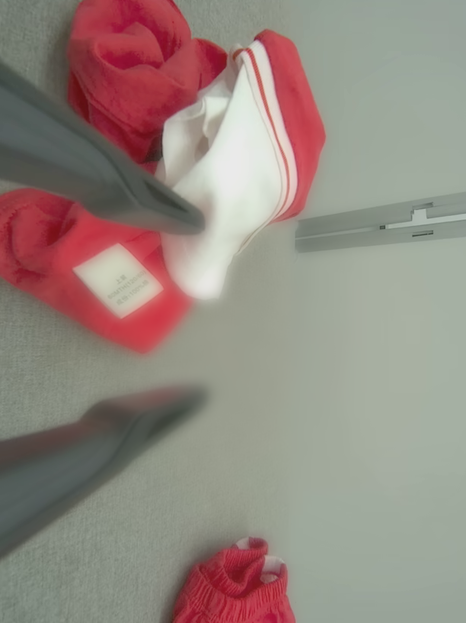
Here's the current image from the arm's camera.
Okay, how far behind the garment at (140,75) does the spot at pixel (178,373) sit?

0.106m

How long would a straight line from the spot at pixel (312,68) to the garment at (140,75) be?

0.837m

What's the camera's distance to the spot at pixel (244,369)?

0.349m

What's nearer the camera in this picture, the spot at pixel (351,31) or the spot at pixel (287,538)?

the spot at pixel (287,538)

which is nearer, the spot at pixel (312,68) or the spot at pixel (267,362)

the spot at pixel (267,362)

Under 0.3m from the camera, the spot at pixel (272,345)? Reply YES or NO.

NO

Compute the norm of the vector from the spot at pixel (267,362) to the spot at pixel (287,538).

0.229m

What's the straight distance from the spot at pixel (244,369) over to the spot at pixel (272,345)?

0.074m

